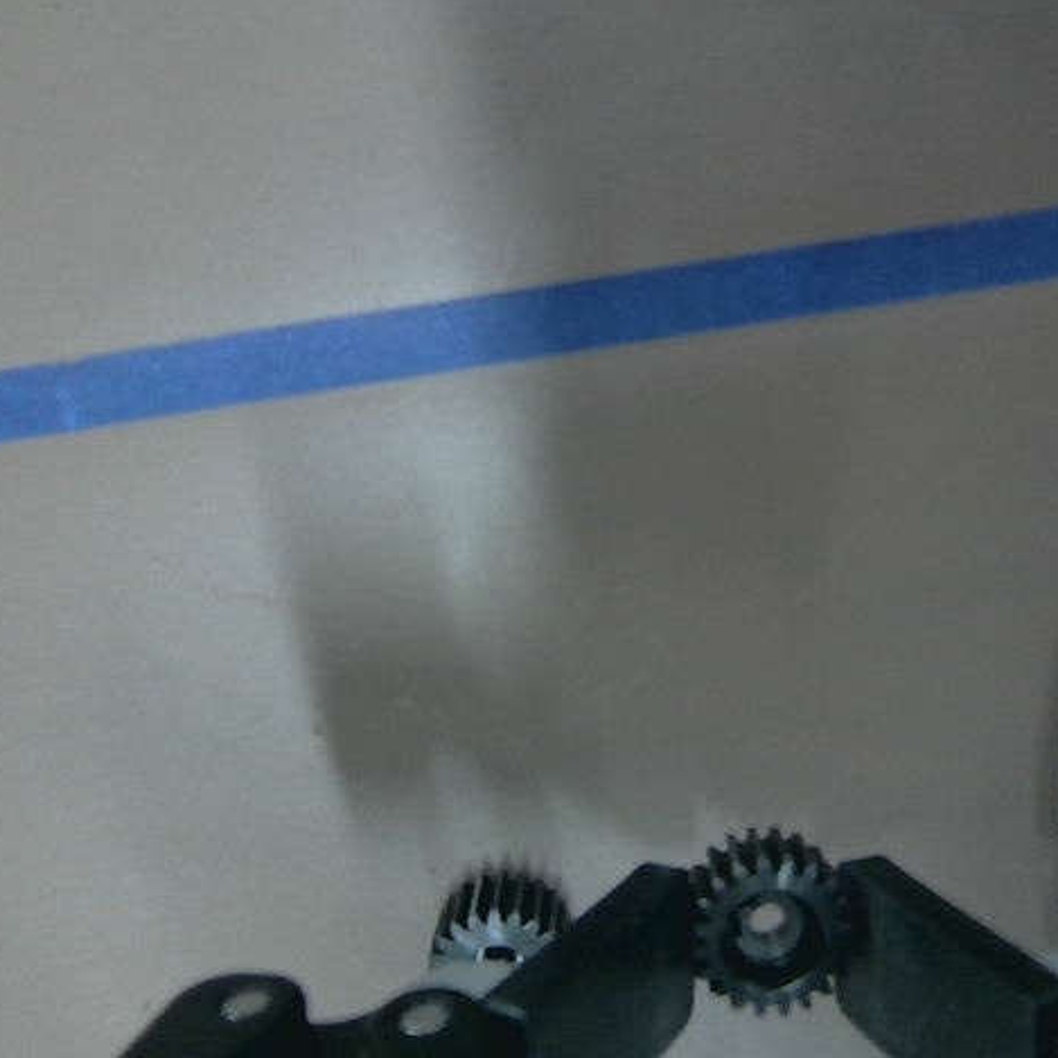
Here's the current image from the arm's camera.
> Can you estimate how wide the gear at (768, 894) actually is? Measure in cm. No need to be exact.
2 cm
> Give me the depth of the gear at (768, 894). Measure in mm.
134 mm
